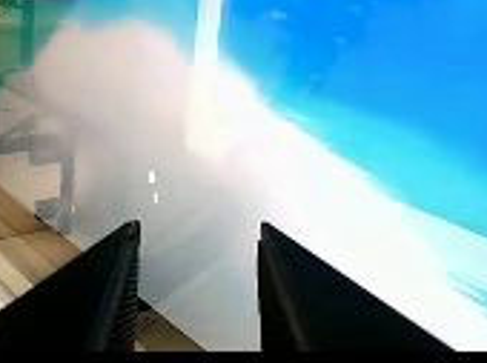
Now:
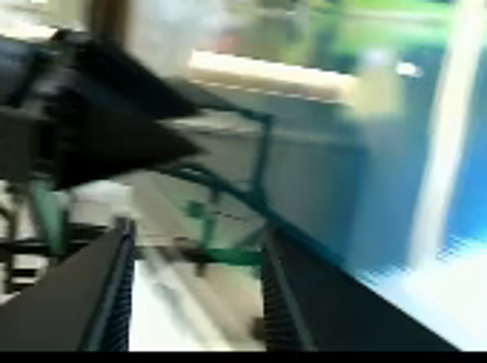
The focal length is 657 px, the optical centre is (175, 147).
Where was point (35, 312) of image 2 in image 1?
on the gripper
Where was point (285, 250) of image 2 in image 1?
on the gripper
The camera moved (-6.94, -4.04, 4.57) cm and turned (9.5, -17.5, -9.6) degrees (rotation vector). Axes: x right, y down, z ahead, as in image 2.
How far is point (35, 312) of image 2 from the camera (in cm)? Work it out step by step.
In image 1: it moves with the camera, so can't triangulate
Depth ~ 14.4 cm
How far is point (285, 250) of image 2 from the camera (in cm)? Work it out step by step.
In image 1: it moves with the camera, so can't triangulate
Depth ~ 18.0 cm
